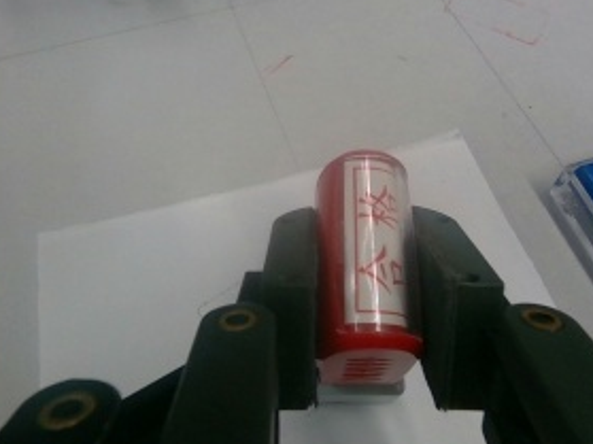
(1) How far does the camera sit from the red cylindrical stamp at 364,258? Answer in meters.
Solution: 0.09m.
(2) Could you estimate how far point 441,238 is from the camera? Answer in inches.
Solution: 3in.
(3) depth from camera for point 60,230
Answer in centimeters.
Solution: 16cm.
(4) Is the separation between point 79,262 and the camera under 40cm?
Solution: Yep.
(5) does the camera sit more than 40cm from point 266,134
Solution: Nope.
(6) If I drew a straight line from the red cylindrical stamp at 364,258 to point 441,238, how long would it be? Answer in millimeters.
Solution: 15mm.
